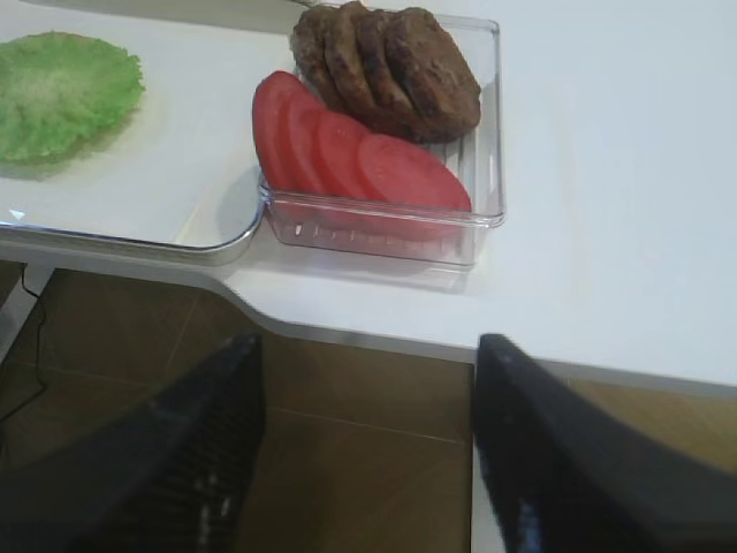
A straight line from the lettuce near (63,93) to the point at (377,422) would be 31.8 in long.
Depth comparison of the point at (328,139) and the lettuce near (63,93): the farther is the lettuce near (63,93).
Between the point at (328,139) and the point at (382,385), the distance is 32.6 in.
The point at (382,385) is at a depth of 42.5 in.
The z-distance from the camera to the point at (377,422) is 40.8 in.
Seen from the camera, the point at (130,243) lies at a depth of 11.9 in.
